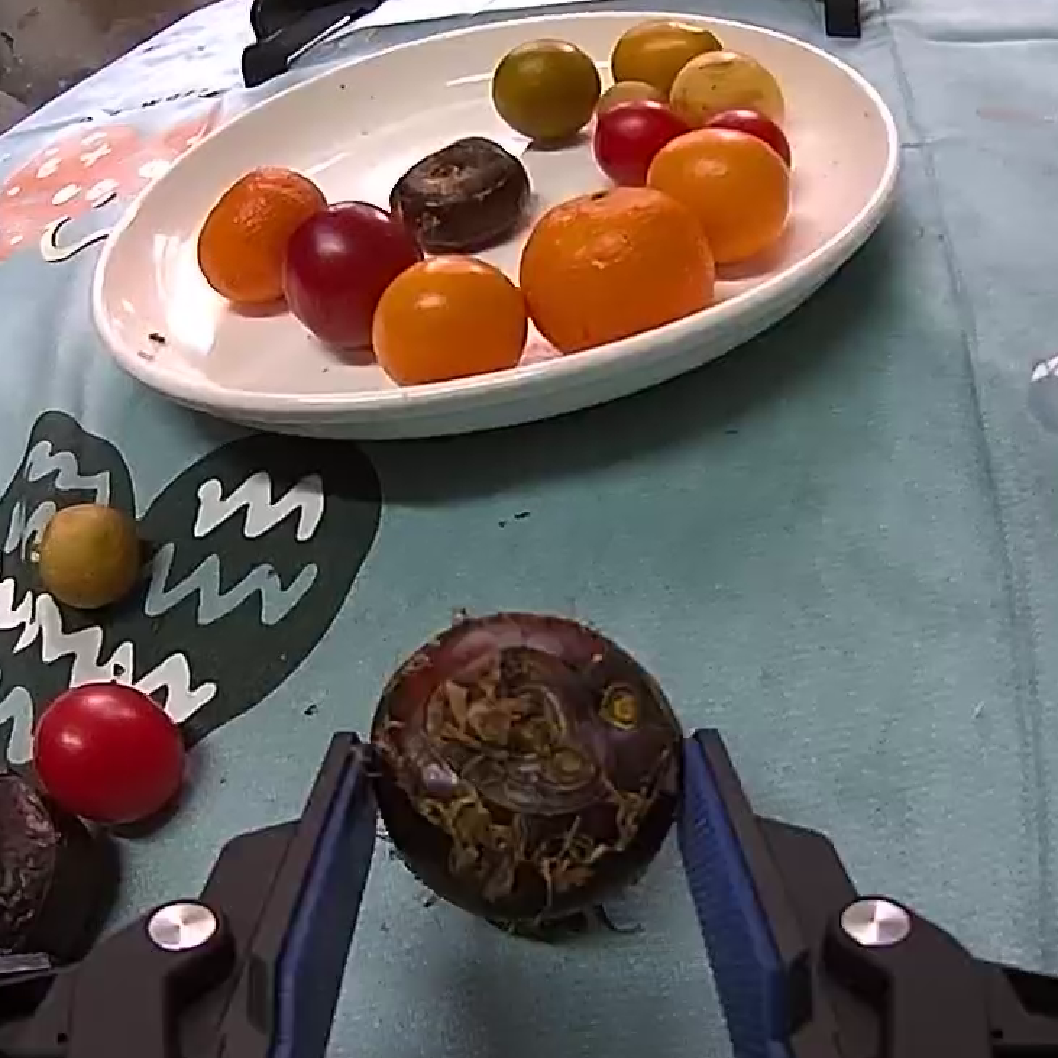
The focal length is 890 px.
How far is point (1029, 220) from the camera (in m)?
0.215
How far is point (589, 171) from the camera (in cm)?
28.9
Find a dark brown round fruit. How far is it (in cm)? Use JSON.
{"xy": [524, 746], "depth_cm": 11.1}
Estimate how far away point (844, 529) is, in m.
0.172
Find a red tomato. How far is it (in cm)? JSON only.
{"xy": [106, 751], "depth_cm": 15.1}
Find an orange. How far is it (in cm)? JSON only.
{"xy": [620, 262], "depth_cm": 18.8}
